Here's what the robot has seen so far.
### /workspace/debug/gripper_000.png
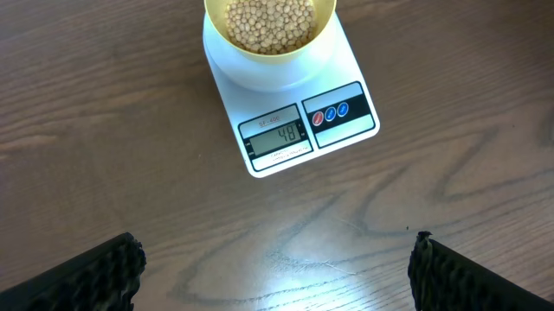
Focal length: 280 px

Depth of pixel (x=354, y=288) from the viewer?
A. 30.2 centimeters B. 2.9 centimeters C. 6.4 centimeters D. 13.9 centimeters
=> A.
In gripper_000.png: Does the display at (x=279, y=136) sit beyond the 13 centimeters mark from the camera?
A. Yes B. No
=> A.
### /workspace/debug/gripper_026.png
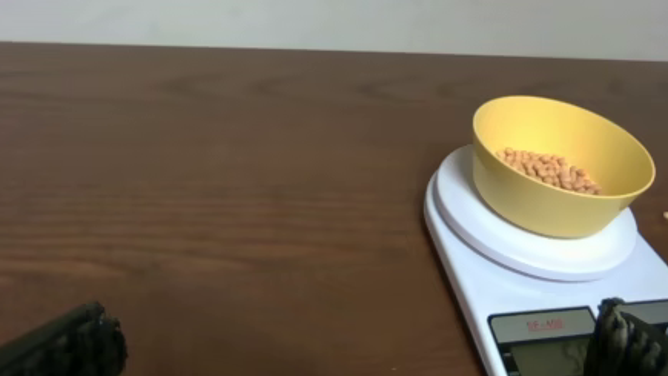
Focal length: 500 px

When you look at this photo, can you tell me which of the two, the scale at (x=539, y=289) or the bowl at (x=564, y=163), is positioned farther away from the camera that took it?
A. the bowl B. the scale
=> A.
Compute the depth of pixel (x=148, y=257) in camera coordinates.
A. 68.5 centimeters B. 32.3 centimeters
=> B.
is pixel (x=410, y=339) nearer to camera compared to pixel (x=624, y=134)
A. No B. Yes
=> B.
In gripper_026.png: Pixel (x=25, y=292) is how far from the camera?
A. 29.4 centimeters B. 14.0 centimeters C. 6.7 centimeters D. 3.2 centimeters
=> A.
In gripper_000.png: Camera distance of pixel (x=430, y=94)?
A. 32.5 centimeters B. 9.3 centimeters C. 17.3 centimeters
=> A.
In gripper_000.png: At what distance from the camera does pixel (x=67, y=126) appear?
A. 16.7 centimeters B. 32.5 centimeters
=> B.
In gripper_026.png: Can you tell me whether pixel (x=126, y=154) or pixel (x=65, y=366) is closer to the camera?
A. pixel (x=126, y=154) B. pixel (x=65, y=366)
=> B.
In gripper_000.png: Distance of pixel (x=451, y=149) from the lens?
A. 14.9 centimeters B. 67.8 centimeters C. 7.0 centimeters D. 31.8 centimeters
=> D.
